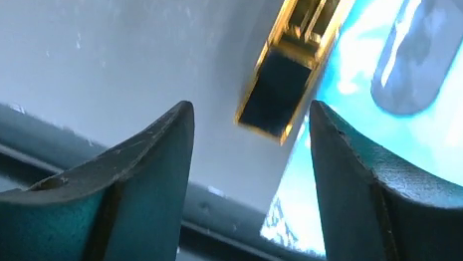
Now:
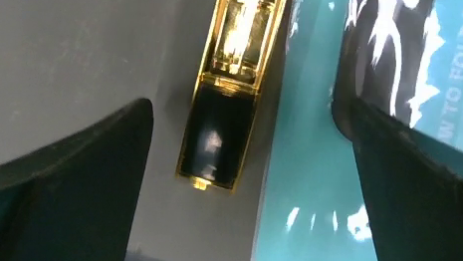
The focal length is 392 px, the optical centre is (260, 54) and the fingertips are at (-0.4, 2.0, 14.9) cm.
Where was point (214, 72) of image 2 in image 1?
[283, 37]
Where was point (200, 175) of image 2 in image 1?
[255, 124]
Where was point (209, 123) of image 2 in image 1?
[271, 81]
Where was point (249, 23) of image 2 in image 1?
out of view
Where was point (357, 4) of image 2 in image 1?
out of view
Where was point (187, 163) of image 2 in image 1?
[246, 113]
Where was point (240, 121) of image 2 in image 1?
[297, 83]
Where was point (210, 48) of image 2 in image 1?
[283, 15]
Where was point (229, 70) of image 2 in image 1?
[296, 37]
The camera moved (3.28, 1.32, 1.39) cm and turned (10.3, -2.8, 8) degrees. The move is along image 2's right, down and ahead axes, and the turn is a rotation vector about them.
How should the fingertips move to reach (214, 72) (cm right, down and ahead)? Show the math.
Match in image 1: (283, 37)
Lens distortion: small
Corrected for the turn = (283, 37) rotated by (-10.3, 2.8, -8) degrees = (305, 103)
Shift in x = 305 - 214 = 91 px
Pixels from centre = 305 - 260 = 45 px
Depth = (focal length · move right - pixels from centre · move ahead) / shift = (392 · 3.28 - 45 · 1.39) / 91 = (1285.76 - 62.55) / 91 = 1223.21 / 91 = 13.4 cm
Right of the camera = (x - centre x) · depth / focal length = (214 - 260) · 13.4 / 392 = -1.6 cm
Down from the camera = (y - centre y) · depth / focal length = (72 - 54) · 13.4 / 392 = 0.6 cm
From the fingertips = (right, down, depth) - fingertips = (-1.6, 0.6, 13.4) - (-0.4, 2.0, 14.9) = (-1.2, -1.4, -1.5) cm
Is that point where the fingertips would close? no
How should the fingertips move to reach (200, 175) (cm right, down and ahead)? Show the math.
Match in image 1: (255, 124)
Lens distortion: small
Corrected for the turn = (255, 124) rotated by (-10.3, 2.8, -8) degrees = (290, 199)
Shift in x = 290 - 200 = 90 px
Pixels from centre = 290 - 260 = 30 px
Depth = (focal length · move right - pixels from centre · move ahead) / shift = (392 · 3.28 - 30 · 1.39) / 90 = (1285.76 - 41.7) / 90 = 1244.06 / 90 = 13.8 cm
Right of the camera = (x - centre x) · depth / focal length = (200 - 260) · 13.8 / 392 = -2.1 cm
Down from the camera = (y - centre y) · depth / focal length = (175 - 54) · 13.8 / 392 = 4.3 cm
From the fingertips = (right, down, depth) - fingertips = (-2.1, 4.3, 13.8) - (-0.4, 2.0, 14.9) = (-1.7, 2.3, -1.1) cm
Is that point where the fingertips would close? yes
